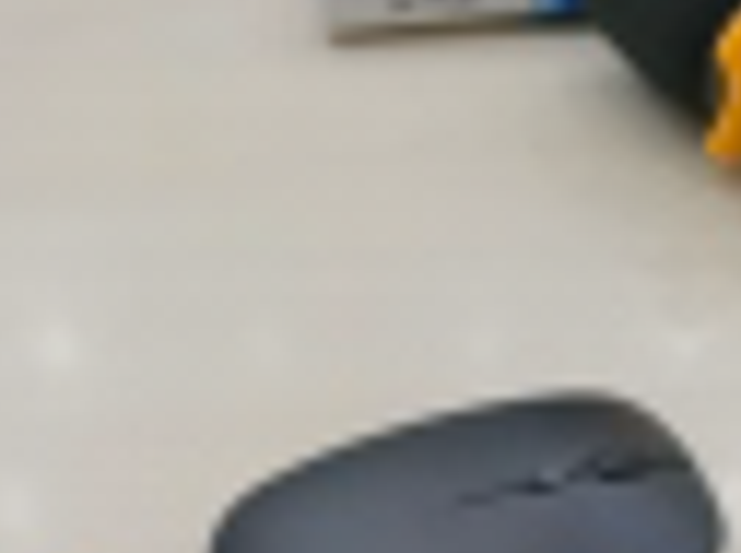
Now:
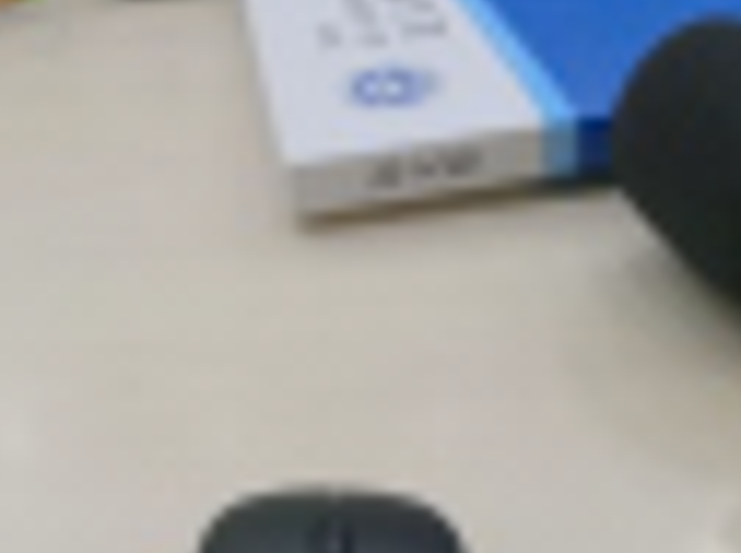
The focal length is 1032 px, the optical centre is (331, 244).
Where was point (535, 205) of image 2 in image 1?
[525, 36]
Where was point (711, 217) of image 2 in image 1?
[649, 27]
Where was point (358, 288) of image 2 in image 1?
[373, 86]
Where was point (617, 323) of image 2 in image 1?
[579, 120]
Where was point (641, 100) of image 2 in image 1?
out of view
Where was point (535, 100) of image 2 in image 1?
out of view
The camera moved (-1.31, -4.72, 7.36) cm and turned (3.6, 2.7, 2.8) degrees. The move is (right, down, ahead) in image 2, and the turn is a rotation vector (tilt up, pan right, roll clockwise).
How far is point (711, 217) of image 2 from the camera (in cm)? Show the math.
In image 1: (649, 27)
Lens distortion: too large to triangulate
Estimated depth ~ 25.0 cm
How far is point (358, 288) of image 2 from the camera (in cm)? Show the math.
In image 1: (373, 86)
Lens distortion: small
With the camera's turn undone = (373, 86) rotated by (-3.6, -2.7, -2.8) degrees = (318, 151)
Shift in y = 151 - 288 = -137 px
Pixels from centre = 151 - 244 = -93 px
Depth = (focal length * move down - pixels from centre * move ahead) / shift = (1032 * (-4.72) - (-93) * 7.36) / (-137) = (-4871.04 - (-684.48)) / (-137) = -4186.56 / (-137) = 30.6 cm
